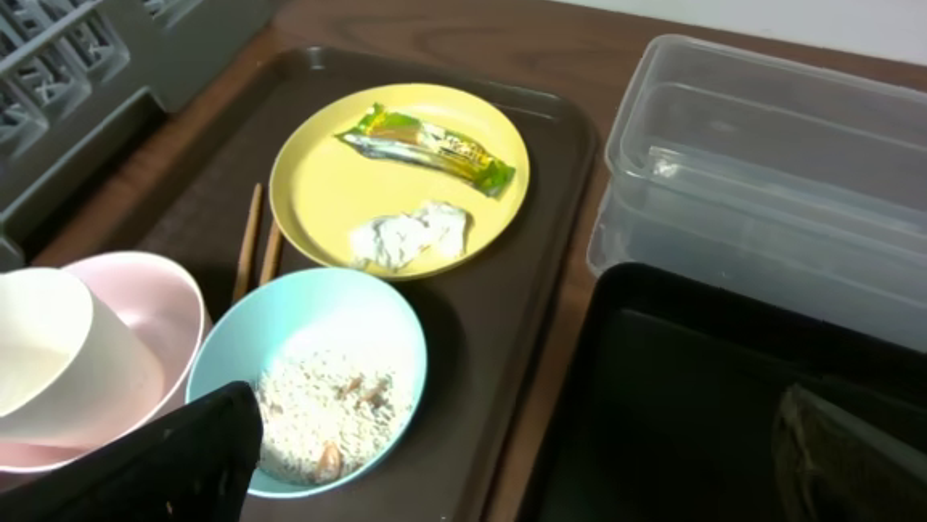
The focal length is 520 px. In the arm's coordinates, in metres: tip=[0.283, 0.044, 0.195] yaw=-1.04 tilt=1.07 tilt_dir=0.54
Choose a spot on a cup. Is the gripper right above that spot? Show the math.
Cup: pixel (40, 358)
Where the gripper would land: below the picture
Error right in the picture ≈ -0.239 m
Error up in the picture ≈ 0.077 m
Picture right, in the arm's axes = (cos(yaw), sin(yaw)) = (cos(-1.04), sin(-1.04)) = (0.506, -0.862)
Picture up, in the arm's axes = (-sin(yaw), cos(yaw)) = (0.862, 0.506)
Move = error right × picture right + error up × picture up = -0.239 × (0.506, -0.862) + 0.077 × (0.862, 0.506) = (-0.055, 0.245) m
Goal = tip + move = (0.283, 0.044) + (-0.055, 0.245) = (0.228, 0.289) m
Distance to move = √((-0.055)² + 0.245²) = 0.251 m
Lined up (within 0.02 m)? 0.251 ≥ 0.02, so no
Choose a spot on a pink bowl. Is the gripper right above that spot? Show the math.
Pink bowl: pixel (163, 299)
Where the gripper would land: below the picture
Error right in the picture ≈ -0.214 m
Error up in the picture ≈ 0.128 m
Picture right, in the arm's axes = (cos(yaw), sin(yaw)) = (cos(-1.04), sin(-1.04)) = (0.506, -0.862)
Picture up, in the arm's axes = (-sin(yaw), cos(yaw)) = (0.862, 0.506)
Move = error right × picture right + error up × picture up = -0.214 × (0.506, -0.862) + 0.128 × (0.862, 0.506) = (0.002, 0.249) m
Goal = tip + move = (0.283, 0.044) + (0.002, 0.249) = (0.285, 0.293) m
Distance to move = √(0.002² + 0.249²) = 0.249 m
Lined up (within 0.02 m)? 0.249 ≥ 0.02, so no
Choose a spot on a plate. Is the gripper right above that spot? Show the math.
Plate: pixel (323, 182)
Where the gripper would land: below the picture
Error right in the picture ≈ -0.143 m
Error up in the picture ≈ 0.235 m
Picture right, in the arm's axes = (cos(yaw), sin(yaw)) = (cos(-1.04), sin(-1.04)) = (0.506, -0.862)
Picture up, in the arm's axes = (-sin(yaw), cos(yaw)) = (0.862, 0.506)
Move = error right × picture right + error up × picture up = -0.143 × (0.506, -0.862) + 0.235 × (0.862, 0.506) = (0.130, 0.242) m
Goal = tip + move = (0.283, 0.044) + (0.130, 0.242) = (0.413, 0.286) m
Distance to move = √(0.130² + 0.242²) = 0.275 m
Lined up (within 0.02 m)? 0.275 ≥ 0.02, so no
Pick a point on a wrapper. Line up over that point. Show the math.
Wrapper: pixel (431, 148)
Where the gripper would land: below the picture
Error right in the picture ≈ -0.064 m
Error up in the picture ≈ 0.259 m
Picture right, in the arm's axes = (cos(yaw), sin(yaw)) = (cos(-1.04), sin(-1.04)) = (0.506, -0.862)
Picture up, in the arm's axes = (-sin(yaw), cos(yaw)) = (0.862, 0.506)
Move = error right × picture right + error up × picture up = -0.064 × (0.506, -0.862) + 0.259 × (0.862, 0.506) = (0.191, 0.186) m
Goal = tip + move = (0.283, 0.044) + (0.191, 0.186) = (0.474, 0.230) m
Distance to move = √(0.191² + 0.186²) = 0.267 m
Already lined up (within 0.02 m)? 0.267 ≥ 0.02, so no
